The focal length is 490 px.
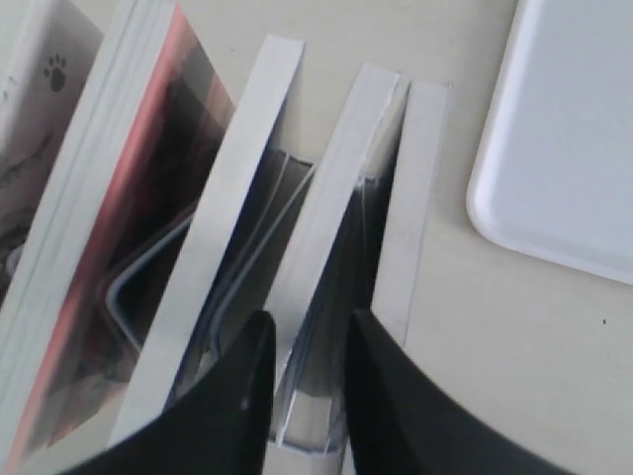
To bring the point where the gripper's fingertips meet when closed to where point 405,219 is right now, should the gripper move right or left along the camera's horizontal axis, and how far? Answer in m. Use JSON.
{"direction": "right", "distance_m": 0.025}

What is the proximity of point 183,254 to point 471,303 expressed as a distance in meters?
0.252

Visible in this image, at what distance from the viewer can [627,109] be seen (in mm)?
334

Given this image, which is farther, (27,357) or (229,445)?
(27,357)

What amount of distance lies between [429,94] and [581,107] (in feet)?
0.836

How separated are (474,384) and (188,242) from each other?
263mm

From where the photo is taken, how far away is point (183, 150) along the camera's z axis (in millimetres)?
196

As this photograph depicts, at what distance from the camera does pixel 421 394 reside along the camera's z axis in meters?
0.082

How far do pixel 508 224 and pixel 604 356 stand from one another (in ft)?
0.348

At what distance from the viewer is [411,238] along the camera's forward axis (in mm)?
129

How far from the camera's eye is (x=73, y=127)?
13.8 cm

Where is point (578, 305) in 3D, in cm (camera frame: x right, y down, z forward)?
(17.6, 5.9, 32.9)

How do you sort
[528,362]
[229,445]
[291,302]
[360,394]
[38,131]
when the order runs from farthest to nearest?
[528,362] > [38,131] > [291,302] > [360,394] > [229,445]

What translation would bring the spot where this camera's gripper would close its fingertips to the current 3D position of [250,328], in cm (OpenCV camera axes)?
(-1.3, -0.8, -1.6)

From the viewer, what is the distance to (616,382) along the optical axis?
32.2 centimetres

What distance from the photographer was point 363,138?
0.137 metres

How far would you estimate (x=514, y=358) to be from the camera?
1.074 ft

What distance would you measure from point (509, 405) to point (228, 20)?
0.334 metres

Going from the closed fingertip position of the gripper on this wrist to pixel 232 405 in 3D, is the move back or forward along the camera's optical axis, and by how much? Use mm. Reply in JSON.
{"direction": "back", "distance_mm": 44}

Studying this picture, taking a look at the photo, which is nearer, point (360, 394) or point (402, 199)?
point (360, 394)

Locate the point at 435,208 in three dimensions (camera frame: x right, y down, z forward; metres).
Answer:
(0.085, -0.006, 0.341)

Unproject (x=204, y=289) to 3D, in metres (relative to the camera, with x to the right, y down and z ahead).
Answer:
(-0.029, 0.019, 0.127)

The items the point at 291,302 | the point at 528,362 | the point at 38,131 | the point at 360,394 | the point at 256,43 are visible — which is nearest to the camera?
the point at 360,394

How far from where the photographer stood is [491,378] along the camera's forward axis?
0.327 metres

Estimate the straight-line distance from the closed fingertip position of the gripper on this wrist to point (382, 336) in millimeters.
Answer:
24
